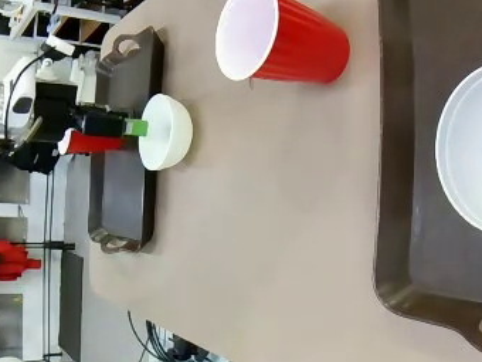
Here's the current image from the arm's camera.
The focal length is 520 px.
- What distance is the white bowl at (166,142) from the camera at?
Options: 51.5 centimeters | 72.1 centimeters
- 72.1 centimeters
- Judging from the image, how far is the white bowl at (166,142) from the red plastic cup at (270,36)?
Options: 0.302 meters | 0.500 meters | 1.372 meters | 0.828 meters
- 0.302 meters
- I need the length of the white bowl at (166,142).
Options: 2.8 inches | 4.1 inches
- 4.1 inches
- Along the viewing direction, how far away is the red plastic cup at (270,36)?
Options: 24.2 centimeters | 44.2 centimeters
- 44.2 centimeters
